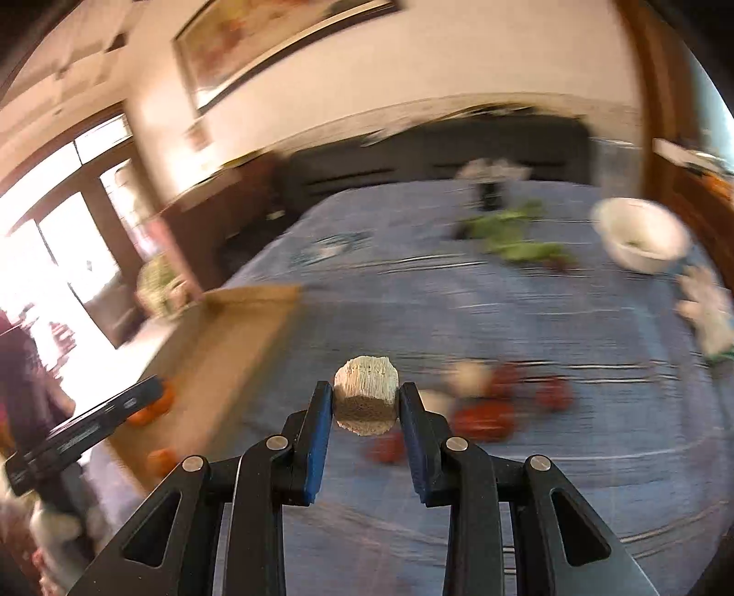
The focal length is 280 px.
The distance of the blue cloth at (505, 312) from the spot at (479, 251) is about 126 millimeters.
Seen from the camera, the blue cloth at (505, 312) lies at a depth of 264 millimeters.
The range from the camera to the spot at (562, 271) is 280 millimeters.
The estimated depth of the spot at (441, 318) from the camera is 288 millimeters.
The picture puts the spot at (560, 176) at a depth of 882 millimeters.
